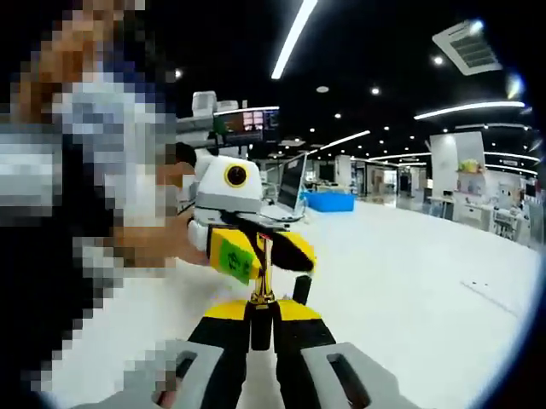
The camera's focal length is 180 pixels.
Is the camera more than 20 centimeters away from the point at (328, 227)?
Yes.
Of the point at (284, 198) and the point at (266, 133), which is a longer way from the camera?
The point at (266, 133).
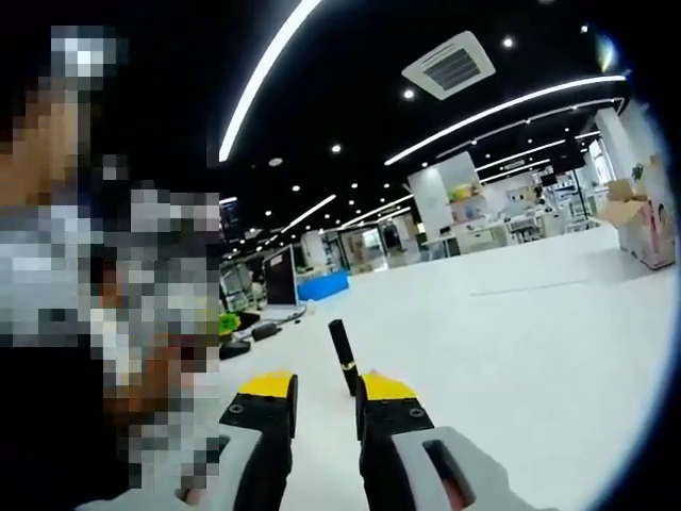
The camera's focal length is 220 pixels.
Is the camera more than 50 centimeters away from the point at (265, 309)?
Yes.
Of the point at (481, 200) and the point at (448, 352), which is a longer way from the camera?
The point at (481, 200).
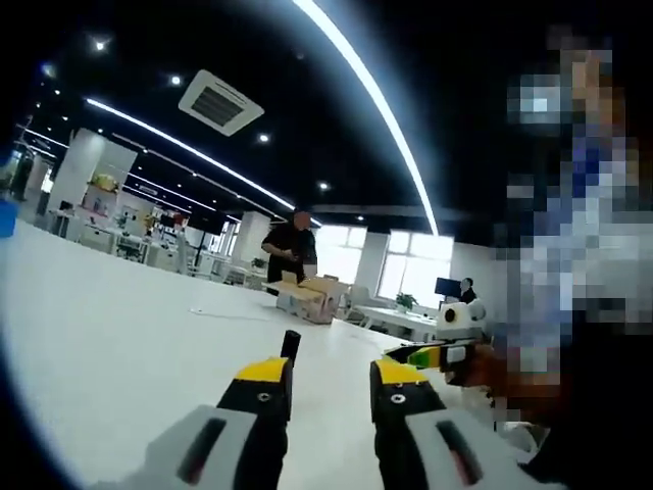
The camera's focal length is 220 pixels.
Is the camera more than 600 centimeters away from the point at (445, 281)?
No.
Of the point at (167, 161) and the point at (369, 147), which is a longer way from the camera?
The point at (167, 161).
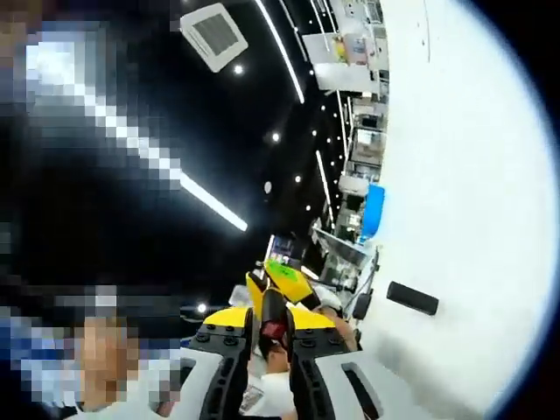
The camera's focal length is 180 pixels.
Is the camera more than 400 centimeters away from the point at (207, 153)?
No.
Of the point at (335, 213) and the point at (279, 122), which is a longer way from the camera?
The point at (335, 213).
